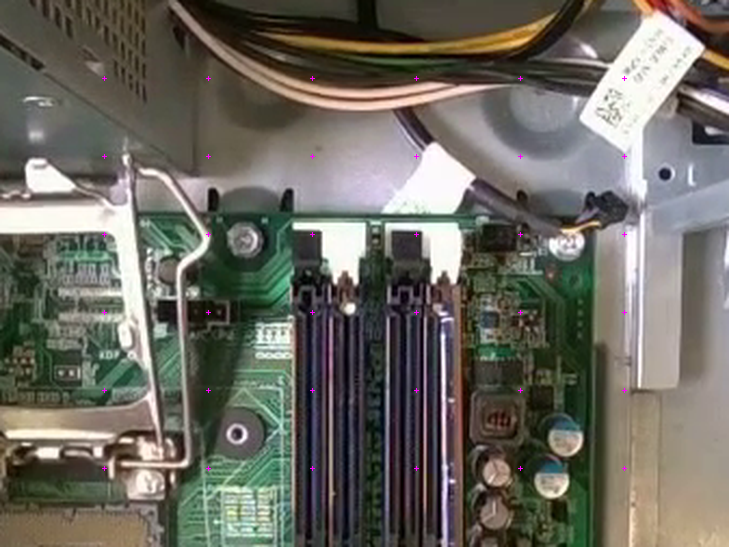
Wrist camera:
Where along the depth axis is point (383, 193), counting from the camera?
It's 0.201 meters away.

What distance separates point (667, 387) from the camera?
0.196 meters, roughly.

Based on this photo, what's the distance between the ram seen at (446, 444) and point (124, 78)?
roughly 0.096 meters

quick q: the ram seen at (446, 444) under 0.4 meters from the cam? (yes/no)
Yes

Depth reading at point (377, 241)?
0.184 meters, roughly.

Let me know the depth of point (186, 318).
The camera is 0.177 meters from point (186, 318).

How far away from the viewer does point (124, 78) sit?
0.149 meters, roughly.

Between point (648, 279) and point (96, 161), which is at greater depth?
Point (648, 279) is further.

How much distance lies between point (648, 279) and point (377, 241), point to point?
Straight line: 0.064 meters.

